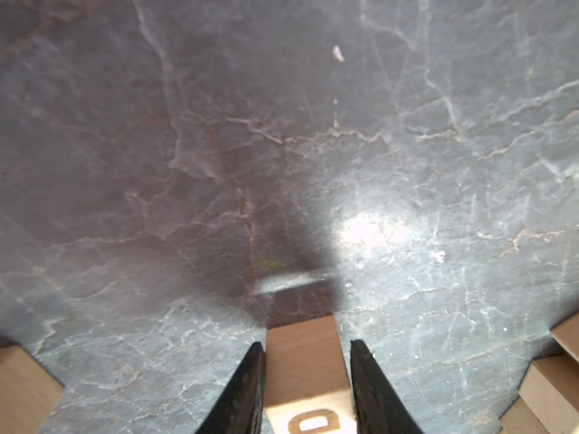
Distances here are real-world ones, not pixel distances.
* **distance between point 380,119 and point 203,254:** 7.2 centimeters
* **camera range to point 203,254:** 8.9 centimeters
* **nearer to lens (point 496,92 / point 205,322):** point 496,92
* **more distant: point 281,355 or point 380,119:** point 281,355
